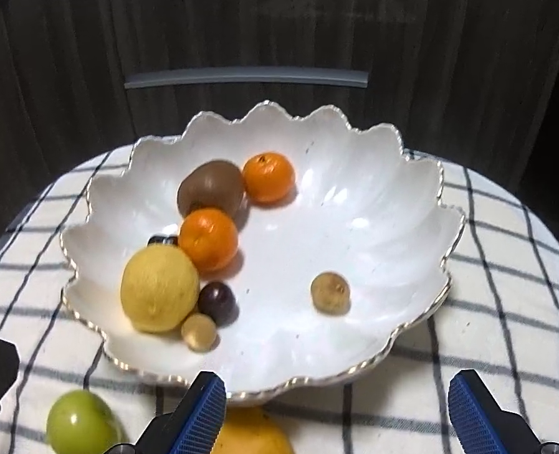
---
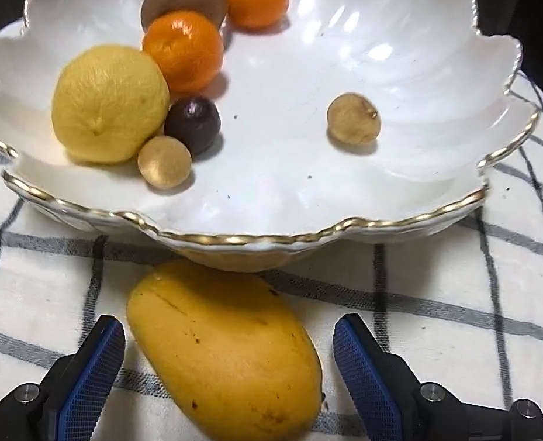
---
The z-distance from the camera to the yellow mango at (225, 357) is 9.6 cm.
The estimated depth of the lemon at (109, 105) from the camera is 12.6 cm.
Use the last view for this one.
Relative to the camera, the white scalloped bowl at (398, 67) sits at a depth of 21.1 cm.
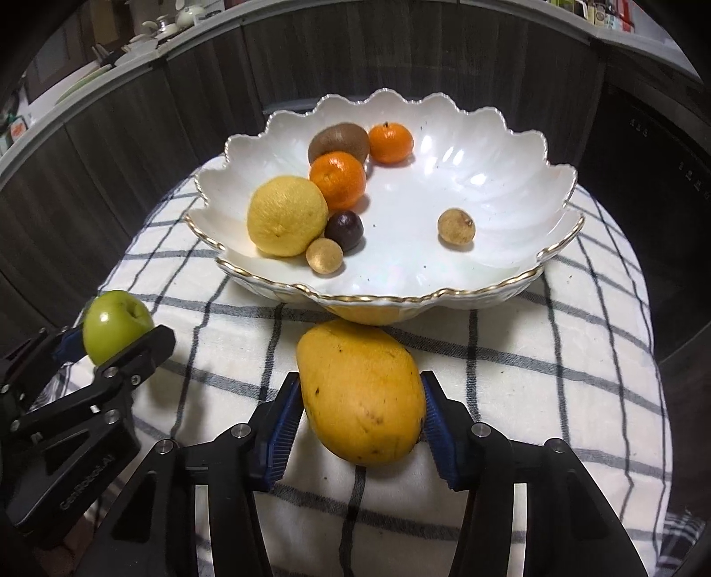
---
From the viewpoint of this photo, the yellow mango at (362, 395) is 8.7 cm away.
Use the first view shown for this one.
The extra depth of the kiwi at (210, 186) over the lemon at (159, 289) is 7.3 cm.
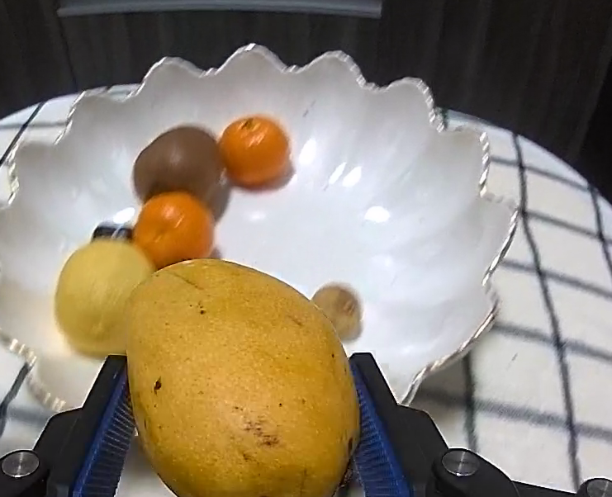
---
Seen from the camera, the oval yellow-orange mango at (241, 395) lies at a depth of 8.8 cm.
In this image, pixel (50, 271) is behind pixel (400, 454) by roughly 18.3 cm.
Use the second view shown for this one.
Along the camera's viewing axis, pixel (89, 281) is 13.8 cm out.
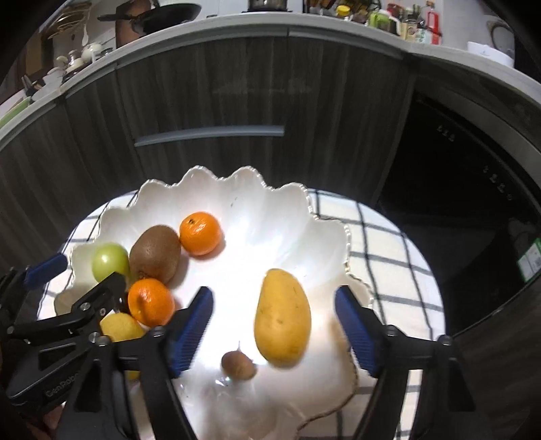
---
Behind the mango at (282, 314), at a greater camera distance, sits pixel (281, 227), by 7.5 cm.
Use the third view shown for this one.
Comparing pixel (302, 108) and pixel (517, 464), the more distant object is pixel (302, 108).
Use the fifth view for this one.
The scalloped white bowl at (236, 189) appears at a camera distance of 23.3 cm.
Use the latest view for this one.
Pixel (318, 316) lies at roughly 16.1 cm from the camera.
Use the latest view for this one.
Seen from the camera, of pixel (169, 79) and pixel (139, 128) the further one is pixel (139, 128).
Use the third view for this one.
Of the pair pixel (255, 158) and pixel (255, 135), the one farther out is pixel (255, 135).
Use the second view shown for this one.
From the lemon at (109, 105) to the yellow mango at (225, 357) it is 10.2 cm.
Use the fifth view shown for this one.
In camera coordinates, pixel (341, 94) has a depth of 51.5 cm.
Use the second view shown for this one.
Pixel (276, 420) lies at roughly 8.9 cm from the camera.
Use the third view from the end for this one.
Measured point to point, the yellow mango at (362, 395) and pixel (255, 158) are 23.6 cm apart.
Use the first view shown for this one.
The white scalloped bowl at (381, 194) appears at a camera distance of 31.6 cm.
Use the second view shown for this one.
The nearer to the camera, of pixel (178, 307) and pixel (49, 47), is pixel (178, 307).
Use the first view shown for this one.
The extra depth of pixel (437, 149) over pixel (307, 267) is 55.2 cm.
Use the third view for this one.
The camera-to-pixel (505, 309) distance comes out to 16.4 cm.
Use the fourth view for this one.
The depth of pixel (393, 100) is 32.5 cm.
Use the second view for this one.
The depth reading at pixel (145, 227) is 9.0 cm.
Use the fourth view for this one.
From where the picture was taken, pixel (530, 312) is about 28.5 cm away.
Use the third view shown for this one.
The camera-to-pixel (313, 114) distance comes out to 24.2 cm.
